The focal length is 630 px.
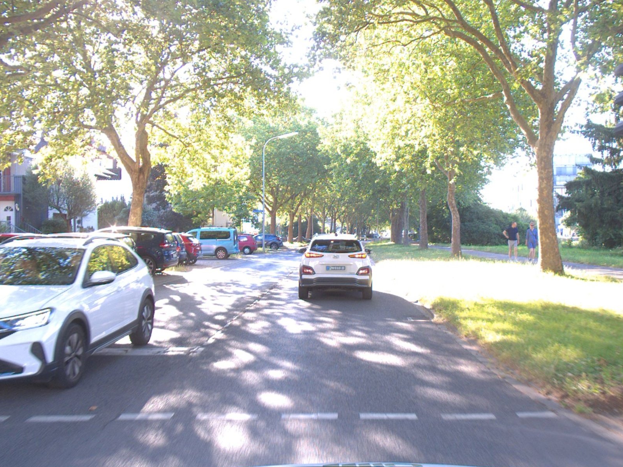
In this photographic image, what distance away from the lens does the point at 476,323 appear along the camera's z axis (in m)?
9.98

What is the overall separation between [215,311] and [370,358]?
5813 mm

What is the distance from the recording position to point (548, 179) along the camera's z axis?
1788cm

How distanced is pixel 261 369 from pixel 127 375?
1.47 m

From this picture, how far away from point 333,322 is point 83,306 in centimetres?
528

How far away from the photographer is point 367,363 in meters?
7.52

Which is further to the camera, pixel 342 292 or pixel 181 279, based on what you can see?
pixel 181 279

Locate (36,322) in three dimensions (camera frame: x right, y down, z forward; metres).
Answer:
(-2.67, 0.82, 6.23)

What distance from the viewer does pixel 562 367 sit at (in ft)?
21.3

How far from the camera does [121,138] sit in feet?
95.9

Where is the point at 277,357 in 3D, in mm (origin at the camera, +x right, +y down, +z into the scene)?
(-424, 1486, 7944)

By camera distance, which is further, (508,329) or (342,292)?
(342,292)

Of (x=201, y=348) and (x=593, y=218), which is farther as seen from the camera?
(x=593, y=218)

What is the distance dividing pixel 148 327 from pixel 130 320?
2.40ft

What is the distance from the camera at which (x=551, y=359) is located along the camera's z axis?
695 cm

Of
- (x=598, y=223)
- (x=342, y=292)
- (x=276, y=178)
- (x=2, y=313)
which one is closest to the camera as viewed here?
(x=2, y=313)

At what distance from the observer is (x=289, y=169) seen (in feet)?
207

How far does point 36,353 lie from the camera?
6.03m

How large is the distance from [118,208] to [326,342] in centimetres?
5228

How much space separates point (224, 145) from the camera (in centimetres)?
2909

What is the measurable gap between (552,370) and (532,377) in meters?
0.25

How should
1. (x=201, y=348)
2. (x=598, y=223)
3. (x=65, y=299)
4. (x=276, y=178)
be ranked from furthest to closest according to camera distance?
(x=276, y=178)
(x=598, y=223)
(x=201, y=348)
(x=65, y=299)

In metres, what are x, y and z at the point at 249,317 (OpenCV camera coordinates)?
(-1.18, 1.51, 11.96)
